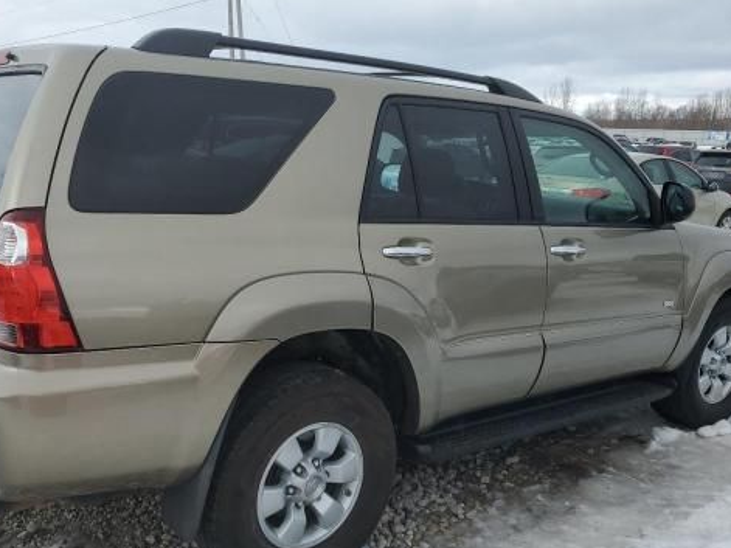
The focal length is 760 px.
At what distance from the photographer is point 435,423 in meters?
3.06

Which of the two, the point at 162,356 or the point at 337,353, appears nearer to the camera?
the point at 162,356

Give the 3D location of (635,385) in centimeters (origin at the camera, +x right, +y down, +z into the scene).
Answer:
(142, 59, 403)

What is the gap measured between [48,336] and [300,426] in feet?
2.93

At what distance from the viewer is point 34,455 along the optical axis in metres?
2.07

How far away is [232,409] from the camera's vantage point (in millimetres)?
2437

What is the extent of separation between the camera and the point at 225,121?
2.48 meters

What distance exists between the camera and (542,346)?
334cm

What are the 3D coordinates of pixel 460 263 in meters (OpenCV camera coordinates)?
(0.36, -0.04, 2.95)

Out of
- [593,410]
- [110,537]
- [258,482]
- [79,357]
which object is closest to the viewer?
[79,357]

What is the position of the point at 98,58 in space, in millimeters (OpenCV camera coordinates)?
(-804, -649, 2274)

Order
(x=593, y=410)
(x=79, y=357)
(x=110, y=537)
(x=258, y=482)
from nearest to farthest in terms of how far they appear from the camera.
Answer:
(x=79, y=357) → (x=258, y=482) → (x=110, y=537) → (x=593, y=410)

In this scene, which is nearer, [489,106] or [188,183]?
[188,183]

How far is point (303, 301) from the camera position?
247 centimetres

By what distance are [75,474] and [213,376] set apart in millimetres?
491

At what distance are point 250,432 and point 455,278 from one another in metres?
1.01

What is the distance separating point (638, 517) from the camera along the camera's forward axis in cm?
340

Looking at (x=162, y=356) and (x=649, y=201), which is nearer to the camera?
(x=162, y=356)

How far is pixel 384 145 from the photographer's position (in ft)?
9.47

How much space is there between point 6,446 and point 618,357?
2.84 m

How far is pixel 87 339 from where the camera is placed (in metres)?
2.10

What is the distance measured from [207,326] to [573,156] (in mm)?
2213

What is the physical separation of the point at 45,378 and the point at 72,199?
509 mm
